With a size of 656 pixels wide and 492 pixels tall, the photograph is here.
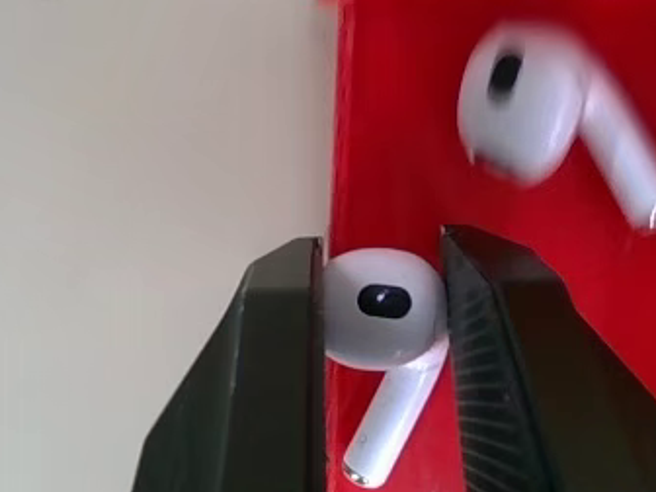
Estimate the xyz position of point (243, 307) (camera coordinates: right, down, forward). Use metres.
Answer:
(-0.009, 0.006, 0.078)

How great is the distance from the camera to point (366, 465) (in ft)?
0.37

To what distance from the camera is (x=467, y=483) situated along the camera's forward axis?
0.09 meters

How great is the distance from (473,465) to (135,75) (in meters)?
0.08

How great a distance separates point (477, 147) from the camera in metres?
0.11

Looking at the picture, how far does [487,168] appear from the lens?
0.12 meters

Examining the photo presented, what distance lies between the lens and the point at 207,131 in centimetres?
12.1

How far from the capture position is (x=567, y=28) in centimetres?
11.5

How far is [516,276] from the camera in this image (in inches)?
3.16

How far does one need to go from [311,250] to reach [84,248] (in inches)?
1.97

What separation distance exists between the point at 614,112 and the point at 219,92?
0.196 ft

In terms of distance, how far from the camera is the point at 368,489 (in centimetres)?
11.6

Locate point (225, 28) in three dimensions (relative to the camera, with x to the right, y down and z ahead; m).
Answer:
(-0.016, -0.034, 0.118)

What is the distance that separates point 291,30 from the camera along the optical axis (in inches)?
4.63

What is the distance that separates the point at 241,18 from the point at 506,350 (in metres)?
0.07

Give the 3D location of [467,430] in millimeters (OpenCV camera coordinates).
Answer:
(15, 20, 85)
